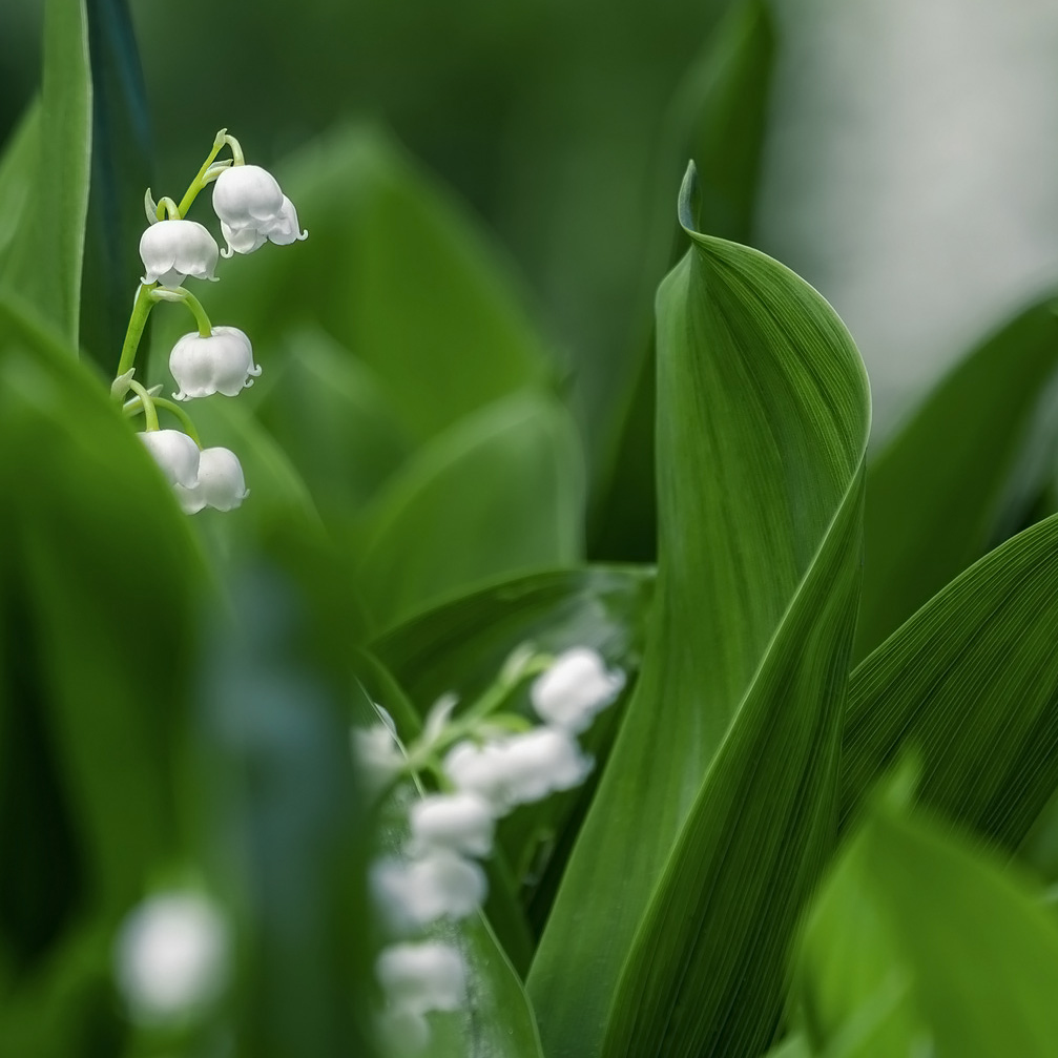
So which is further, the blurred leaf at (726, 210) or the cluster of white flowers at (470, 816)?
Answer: The blurred leaf
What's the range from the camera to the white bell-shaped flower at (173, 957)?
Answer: 12cm
